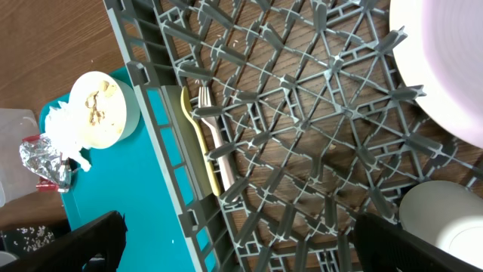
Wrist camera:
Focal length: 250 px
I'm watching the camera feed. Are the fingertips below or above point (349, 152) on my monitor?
below
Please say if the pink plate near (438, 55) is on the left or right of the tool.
right
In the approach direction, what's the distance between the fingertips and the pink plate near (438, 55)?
18.7 centimetres
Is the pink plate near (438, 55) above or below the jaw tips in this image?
above
